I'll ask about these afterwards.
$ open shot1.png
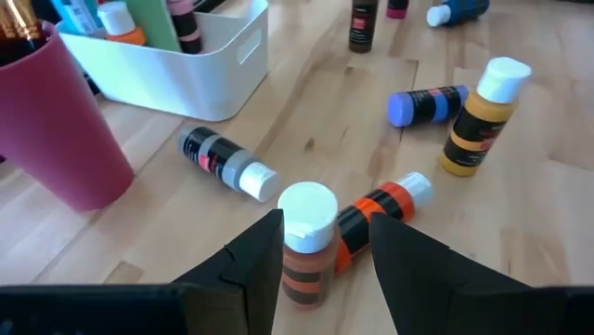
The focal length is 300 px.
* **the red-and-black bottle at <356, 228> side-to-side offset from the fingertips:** Right by 3 cm
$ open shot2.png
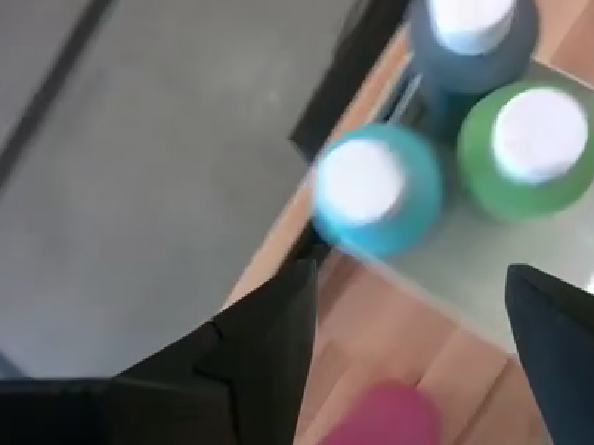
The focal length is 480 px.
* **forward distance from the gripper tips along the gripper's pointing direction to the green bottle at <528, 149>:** 4 cm
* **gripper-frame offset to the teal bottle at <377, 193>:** Left by 1 cm, up by 0 cm, forward by 5 cm
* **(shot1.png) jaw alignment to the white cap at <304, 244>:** Left by 1 cm, down by 2 cm
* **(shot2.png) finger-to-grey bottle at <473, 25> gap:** 9 cm
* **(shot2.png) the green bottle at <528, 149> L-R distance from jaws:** Right by 4 cm
